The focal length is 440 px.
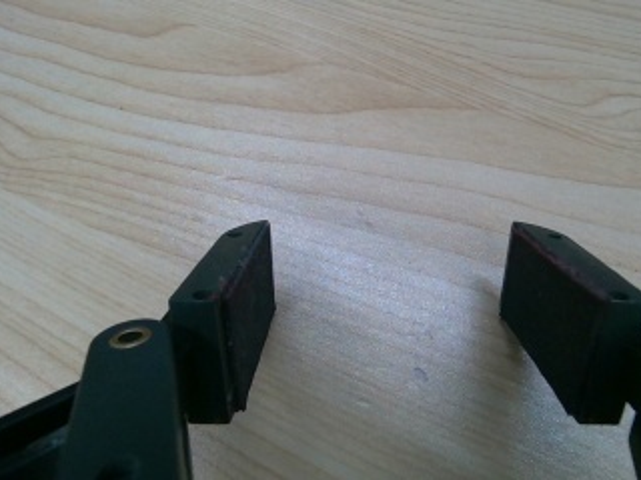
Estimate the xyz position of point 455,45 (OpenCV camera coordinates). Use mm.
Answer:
(49, -71, 155)

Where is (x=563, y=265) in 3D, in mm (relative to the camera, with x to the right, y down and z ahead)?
(42, 4, 72)

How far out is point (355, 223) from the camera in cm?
12.1

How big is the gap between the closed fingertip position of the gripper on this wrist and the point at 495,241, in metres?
0.032

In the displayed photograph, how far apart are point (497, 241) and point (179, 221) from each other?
0.291 ft

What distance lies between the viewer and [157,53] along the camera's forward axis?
16.0 centimetres

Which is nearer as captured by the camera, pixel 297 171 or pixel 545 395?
pixel 545 395

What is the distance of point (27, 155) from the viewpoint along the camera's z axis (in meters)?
0.140

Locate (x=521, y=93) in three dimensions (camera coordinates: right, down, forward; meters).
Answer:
(0.068, -0.050, 0.142)

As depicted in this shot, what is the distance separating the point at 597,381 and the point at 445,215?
6.4cm

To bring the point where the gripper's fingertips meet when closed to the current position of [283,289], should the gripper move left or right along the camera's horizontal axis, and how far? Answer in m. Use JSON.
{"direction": "left", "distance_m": 0.027}

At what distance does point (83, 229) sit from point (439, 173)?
10.3cm

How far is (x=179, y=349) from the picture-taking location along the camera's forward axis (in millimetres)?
68

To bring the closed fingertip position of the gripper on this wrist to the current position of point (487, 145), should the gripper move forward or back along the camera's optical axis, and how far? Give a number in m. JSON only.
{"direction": "forward", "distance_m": 0.021}

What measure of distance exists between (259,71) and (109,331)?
112 mm

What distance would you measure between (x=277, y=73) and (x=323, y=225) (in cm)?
6.3

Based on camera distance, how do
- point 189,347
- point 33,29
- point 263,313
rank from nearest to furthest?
point 189,347, point 263,313, point 33,29

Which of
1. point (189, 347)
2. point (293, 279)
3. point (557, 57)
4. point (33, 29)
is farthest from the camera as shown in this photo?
point (33, 29)

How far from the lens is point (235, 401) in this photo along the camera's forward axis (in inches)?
2.88

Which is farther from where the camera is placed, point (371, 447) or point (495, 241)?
point (495, 241)

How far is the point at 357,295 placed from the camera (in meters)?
0.111

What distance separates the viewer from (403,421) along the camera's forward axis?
3.75 inches

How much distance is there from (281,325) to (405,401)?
0.034 meters

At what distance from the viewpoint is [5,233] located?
0.414 ft

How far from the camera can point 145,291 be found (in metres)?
0.115

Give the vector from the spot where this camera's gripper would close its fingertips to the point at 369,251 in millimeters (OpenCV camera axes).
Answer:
(-4, -3, 6)

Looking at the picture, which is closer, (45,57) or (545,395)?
(545,395)
